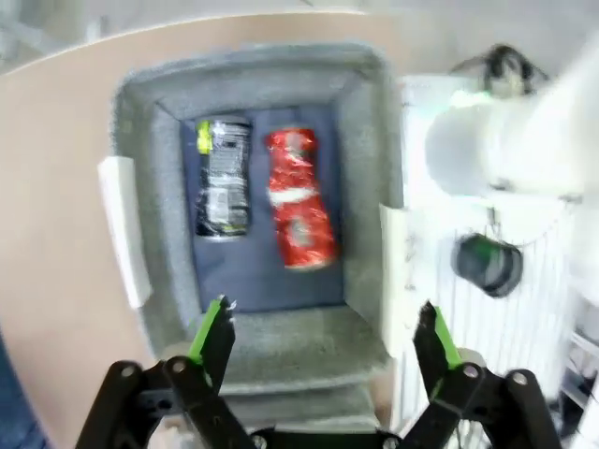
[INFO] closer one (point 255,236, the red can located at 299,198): red can located at 299,198
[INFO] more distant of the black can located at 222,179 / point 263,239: point 263,239
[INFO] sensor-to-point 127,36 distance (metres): 0.31
